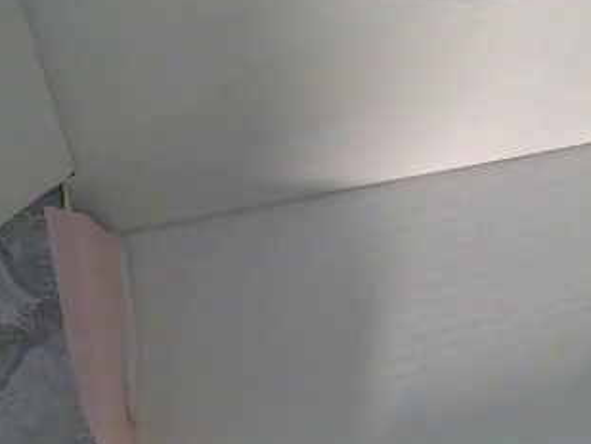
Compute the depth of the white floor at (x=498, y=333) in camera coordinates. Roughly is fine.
The distance from the camera to the white floor at (x=498, y=333) is 20 cm.

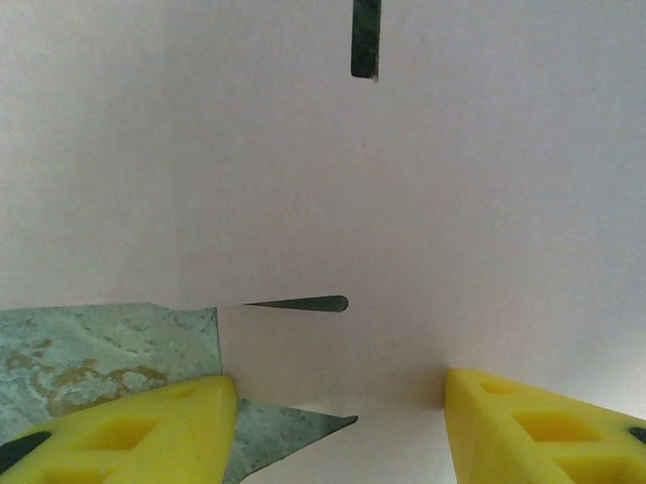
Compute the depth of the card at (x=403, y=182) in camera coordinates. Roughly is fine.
The distance from the camera to the card at (x=403, y=182) is 11 cm.

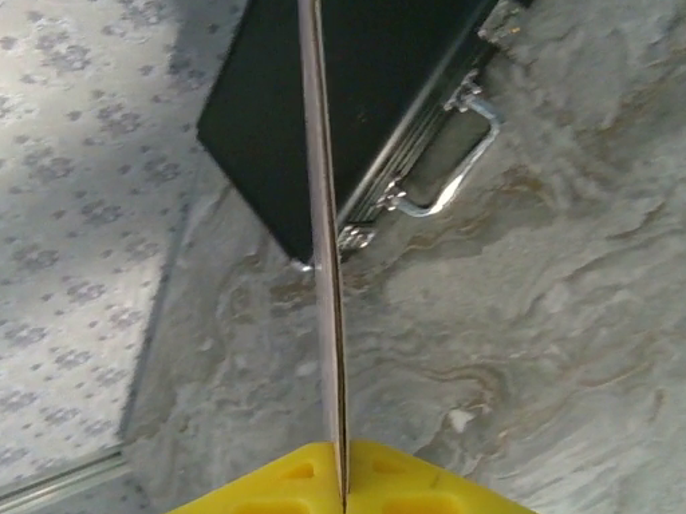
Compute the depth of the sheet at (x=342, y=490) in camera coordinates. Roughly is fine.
The distance from the camera to the sheet at (x=342, y=490) is 7 cm.

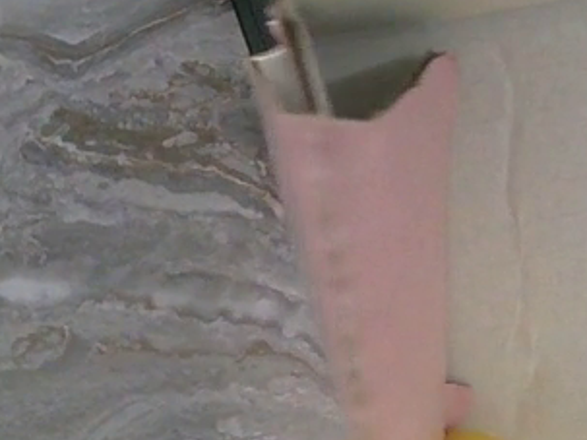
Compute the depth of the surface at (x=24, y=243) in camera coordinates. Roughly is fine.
The distance from the camera to the surface at (x=24, y=243) is 35 cm.

